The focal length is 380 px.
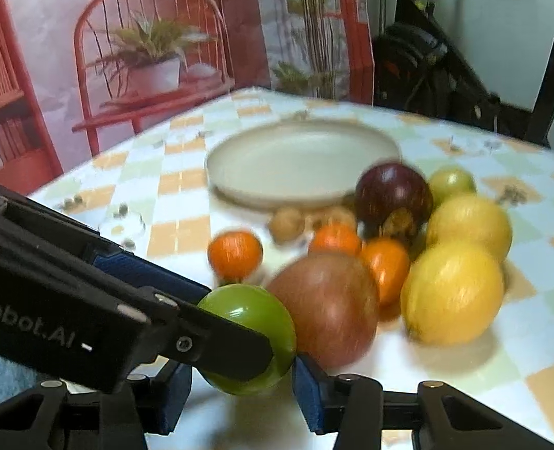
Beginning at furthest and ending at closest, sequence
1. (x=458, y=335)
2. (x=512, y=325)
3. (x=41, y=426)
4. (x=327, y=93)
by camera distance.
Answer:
(x=327, y=93) > (x=512, y=325) > (x=458, y=335) > (x=41, y=426)

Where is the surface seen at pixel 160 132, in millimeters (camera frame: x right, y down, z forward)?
(-174, -144, 557)

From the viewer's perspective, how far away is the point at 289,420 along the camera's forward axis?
6.63 inches

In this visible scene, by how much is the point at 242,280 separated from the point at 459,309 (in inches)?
5.48

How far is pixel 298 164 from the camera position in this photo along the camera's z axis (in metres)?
0.389

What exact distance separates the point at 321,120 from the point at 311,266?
0.980ft

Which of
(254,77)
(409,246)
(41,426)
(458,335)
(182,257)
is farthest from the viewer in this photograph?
(254,77)

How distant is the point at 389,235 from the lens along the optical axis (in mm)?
251

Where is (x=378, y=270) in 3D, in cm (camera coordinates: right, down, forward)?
(5.9, 2.5, 21.5)

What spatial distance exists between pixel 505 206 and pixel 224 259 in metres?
0.257

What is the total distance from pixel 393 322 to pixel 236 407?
0.103 metres

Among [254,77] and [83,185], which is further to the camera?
[254,77]

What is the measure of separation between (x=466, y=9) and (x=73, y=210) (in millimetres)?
1424

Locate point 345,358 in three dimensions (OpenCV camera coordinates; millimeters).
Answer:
(32, 60, 166)

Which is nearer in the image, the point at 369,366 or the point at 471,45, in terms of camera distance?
the point at 369,366

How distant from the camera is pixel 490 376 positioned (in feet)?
0.568

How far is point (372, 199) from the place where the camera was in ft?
0.838

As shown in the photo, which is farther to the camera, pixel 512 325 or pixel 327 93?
pixel 327 93

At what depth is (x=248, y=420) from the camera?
0.558 ft

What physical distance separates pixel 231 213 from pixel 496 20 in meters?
1.284

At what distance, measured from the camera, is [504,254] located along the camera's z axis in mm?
215

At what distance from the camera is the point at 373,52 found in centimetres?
125.9

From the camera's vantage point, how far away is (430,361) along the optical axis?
0.189 metres
